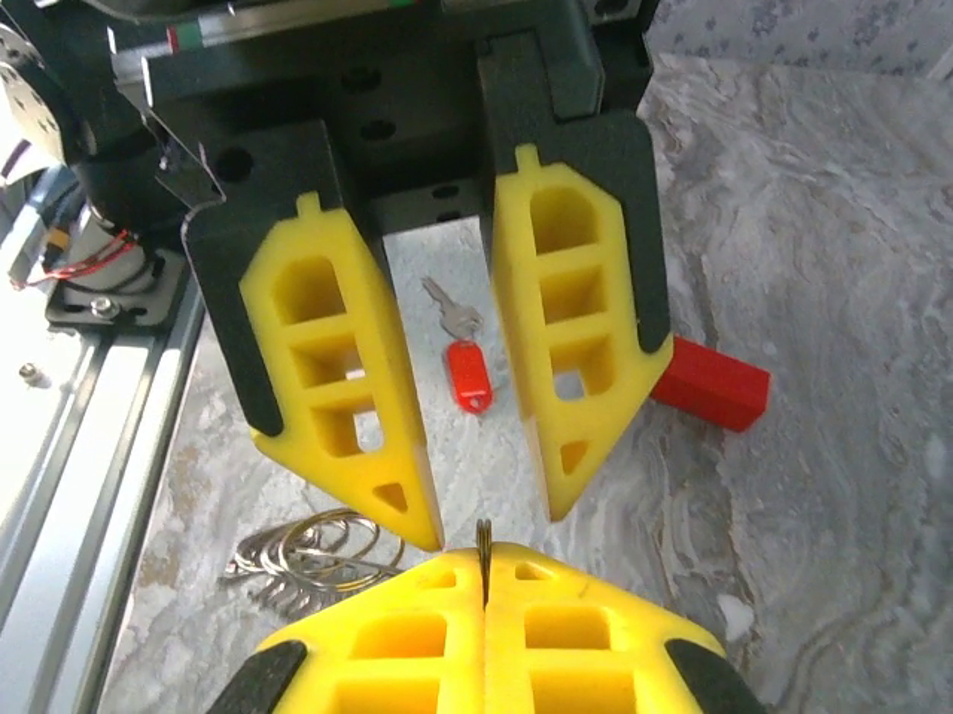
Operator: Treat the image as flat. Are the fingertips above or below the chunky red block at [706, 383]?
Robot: Below
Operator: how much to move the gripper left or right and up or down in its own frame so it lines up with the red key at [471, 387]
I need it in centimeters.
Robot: Left: 0.4 centimeters, then down: 8.8 centimeters
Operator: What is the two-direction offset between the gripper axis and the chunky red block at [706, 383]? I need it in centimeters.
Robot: Right: 12.9 centimeters, then down: 8.2 centimeters
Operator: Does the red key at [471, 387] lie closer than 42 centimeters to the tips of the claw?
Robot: Yes
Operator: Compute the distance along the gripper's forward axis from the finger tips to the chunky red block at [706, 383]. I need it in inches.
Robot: 8.8 inches
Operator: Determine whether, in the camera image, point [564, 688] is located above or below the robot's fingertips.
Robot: Below
